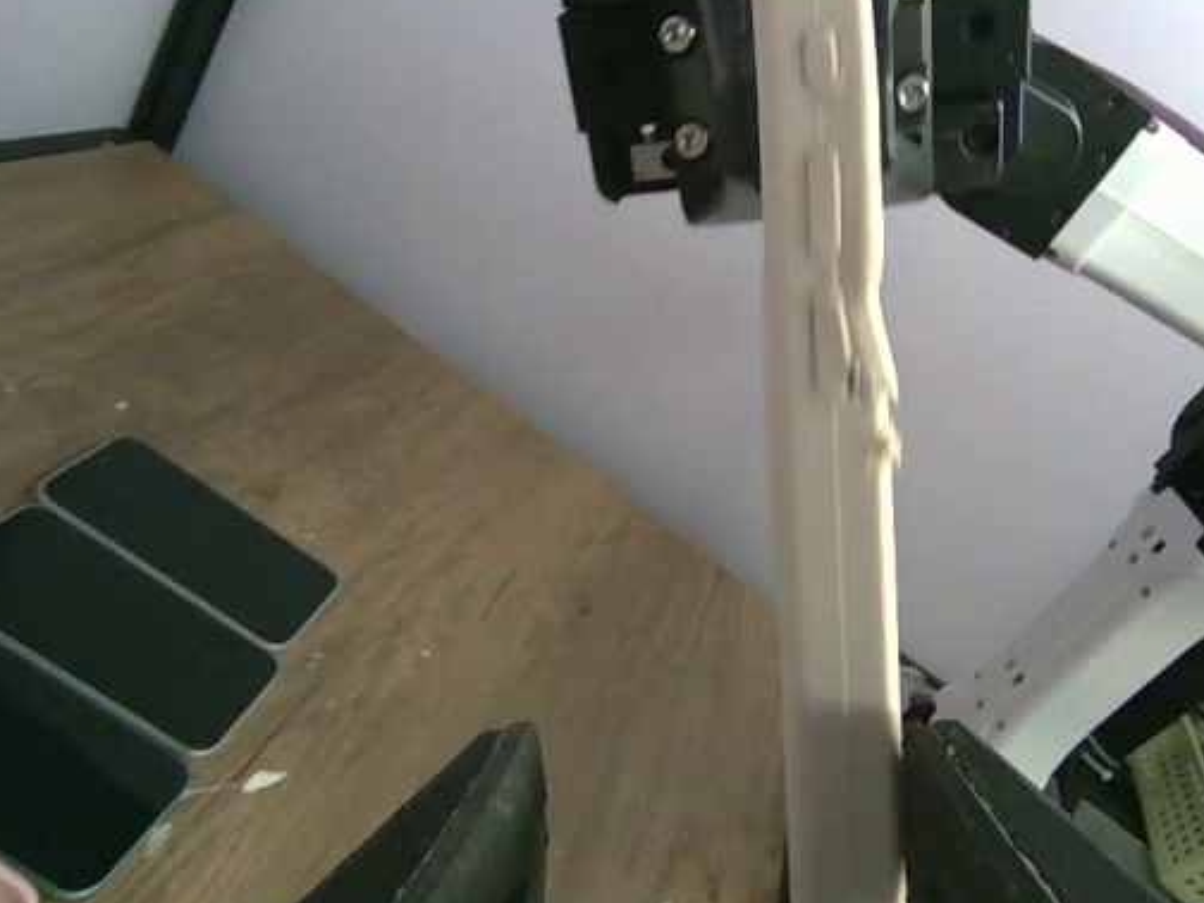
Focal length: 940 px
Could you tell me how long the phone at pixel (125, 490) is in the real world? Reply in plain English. Best guess, 15 cm.
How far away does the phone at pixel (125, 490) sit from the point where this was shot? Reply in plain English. It's about 50 cm away.
